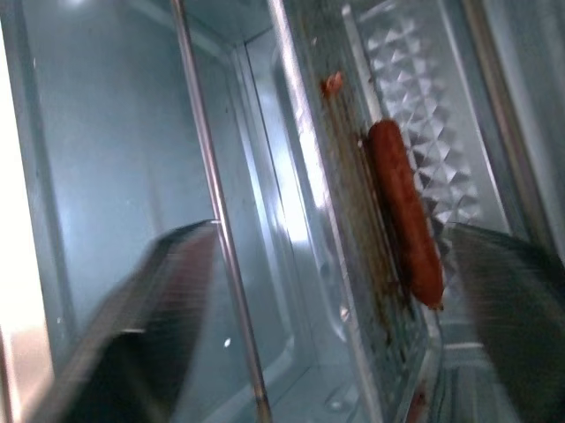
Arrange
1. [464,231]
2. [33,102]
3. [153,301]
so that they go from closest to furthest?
[153,301]
[464,231]
[33,102]

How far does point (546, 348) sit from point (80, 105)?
21.1cm

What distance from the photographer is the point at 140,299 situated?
0.064 meters

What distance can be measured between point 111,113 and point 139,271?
161 mm

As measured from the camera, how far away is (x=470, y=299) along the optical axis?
0.090 m

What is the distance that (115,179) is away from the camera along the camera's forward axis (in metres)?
0.189

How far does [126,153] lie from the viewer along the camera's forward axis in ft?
0.659

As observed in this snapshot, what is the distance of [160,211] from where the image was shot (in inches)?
8.21

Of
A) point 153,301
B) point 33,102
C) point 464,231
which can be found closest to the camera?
point 153,301

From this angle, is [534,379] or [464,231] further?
[464,231]

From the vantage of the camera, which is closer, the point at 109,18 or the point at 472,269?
the point at 472,269

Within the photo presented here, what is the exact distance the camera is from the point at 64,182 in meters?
0.162

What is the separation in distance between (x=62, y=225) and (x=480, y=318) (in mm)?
162

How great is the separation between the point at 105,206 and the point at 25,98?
60mm

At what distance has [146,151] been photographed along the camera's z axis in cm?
21.5

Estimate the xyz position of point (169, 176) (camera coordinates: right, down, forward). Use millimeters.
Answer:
(-70, -23, 226)

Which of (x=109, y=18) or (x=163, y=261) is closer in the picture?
(x=163, y=261)

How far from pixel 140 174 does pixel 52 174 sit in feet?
0.173

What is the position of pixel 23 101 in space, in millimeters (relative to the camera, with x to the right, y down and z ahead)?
(-115, -50, 155)

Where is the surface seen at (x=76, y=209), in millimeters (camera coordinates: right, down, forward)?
(-95, -1, 163)

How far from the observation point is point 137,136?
212 mm

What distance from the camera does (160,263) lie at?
0.238ft

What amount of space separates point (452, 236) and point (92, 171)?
0.549 feet
